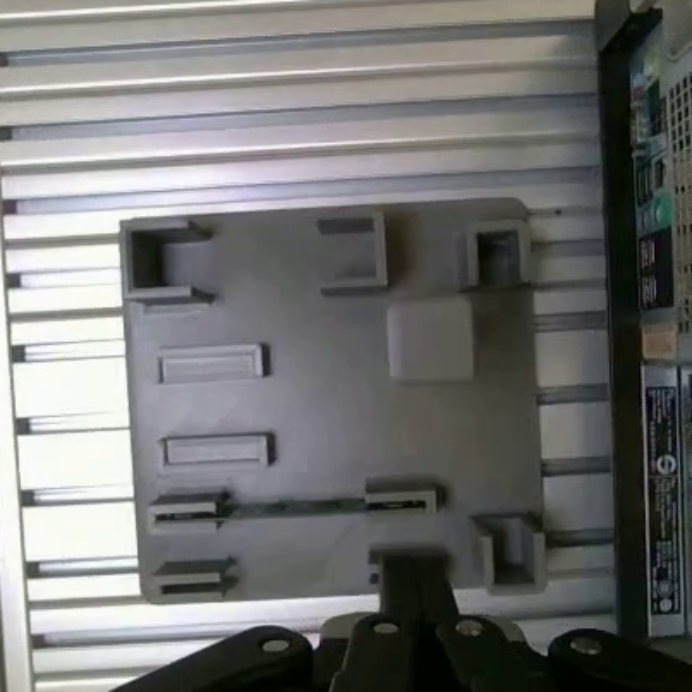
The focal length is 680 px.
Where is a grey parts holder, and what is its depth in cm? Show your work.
Position in the image: (333, 409)
Edges: (131, 415), (534, 395)
Size in the image = √((534 - 131)² + (415 - 395)²) = 403 px
Actual size ≈ 21.5 cm
Depth = focal length · actual size / size in the image = 680 · 21.5 / 403 = 36.3 cm
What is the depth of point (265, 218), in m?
0.36
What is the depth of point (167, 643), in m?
0.37
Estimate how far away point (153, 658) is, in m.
0.37
